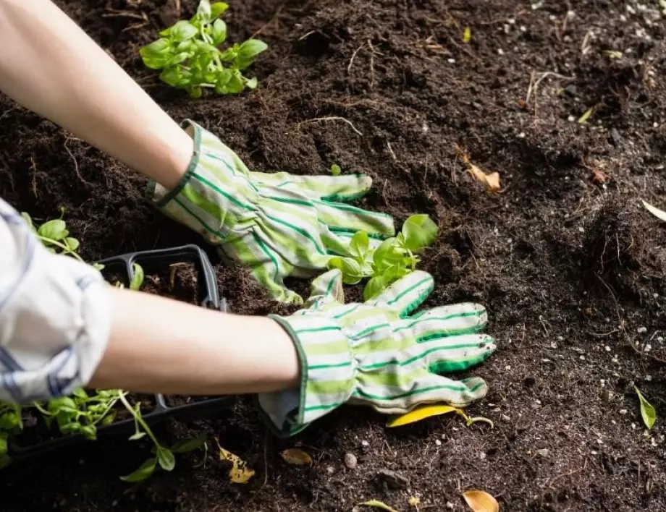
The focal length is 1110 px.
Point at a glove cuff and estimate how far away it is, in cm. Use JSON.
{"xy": [208, 189], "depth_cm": 101.0}
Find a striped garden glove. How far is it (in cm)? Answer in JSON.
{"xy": [269, 214], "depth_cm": 104.6}
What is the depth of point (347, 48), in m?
1.189
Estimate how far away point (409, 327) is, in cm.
100.4
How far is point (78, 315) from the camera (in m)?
0.744
